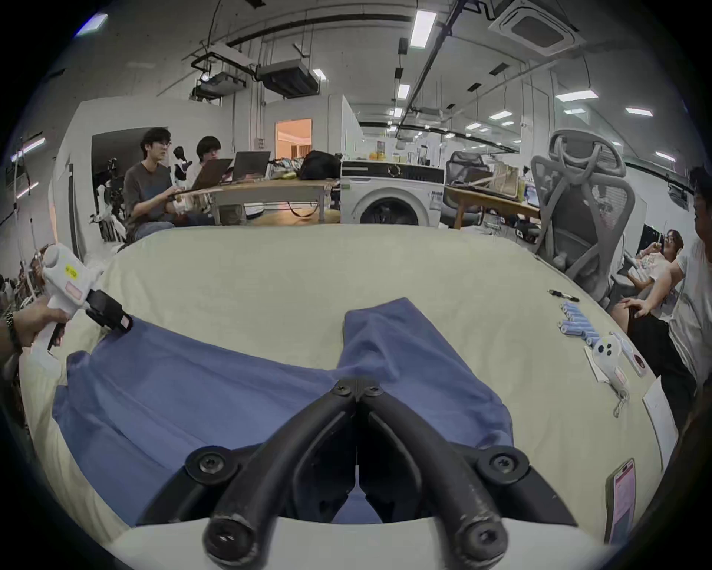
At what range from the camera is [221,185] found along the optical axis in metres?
0.994

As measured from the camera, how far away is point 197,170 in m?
1.253

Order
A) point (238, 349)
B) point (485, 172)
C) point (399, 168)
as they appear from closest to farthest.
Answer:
1. point (238, 349)
2. point (399, 168)
3. point (485, 172)

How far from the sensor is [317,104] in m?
4.332

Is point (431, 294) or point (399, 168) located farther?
point (399, 168)

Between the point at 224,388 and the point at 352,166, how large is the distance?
45.39 inches

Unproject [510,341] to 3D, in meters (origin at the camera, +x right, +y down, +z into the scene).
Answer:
(0.244, 0.088, 0.267)

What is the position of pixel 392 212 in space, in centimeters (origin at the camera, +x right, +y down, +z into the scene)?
(21.5, -42.6, 117.0)

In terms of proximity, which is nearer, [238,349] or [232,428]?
[232,428]

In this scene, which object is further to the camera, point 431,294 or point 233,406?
point 431,294

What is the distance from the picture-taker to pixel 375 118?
5.937 meters

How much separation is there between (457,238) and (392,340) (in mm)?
649

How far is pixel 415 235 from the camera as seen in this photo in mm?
745

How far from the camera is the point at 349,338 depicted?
0.875 feet

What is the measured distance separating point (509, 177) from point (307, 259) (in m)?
1.271

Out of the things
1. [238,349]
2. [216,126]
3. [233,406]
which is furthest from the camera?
[216,126]

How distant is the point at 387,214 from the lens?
1180 millimetres

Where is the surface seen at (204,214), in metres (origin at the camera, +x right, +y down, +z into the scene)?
(-1.117, -0.522, 1.236)

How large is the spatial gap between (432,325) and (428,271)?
0.695ft

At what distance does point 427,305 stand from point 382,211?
0.942m

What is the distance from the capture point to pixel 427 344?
252 mm

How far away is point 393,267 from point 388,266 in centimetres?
1.1

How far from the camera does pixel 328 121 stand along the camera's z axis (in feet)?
15.180
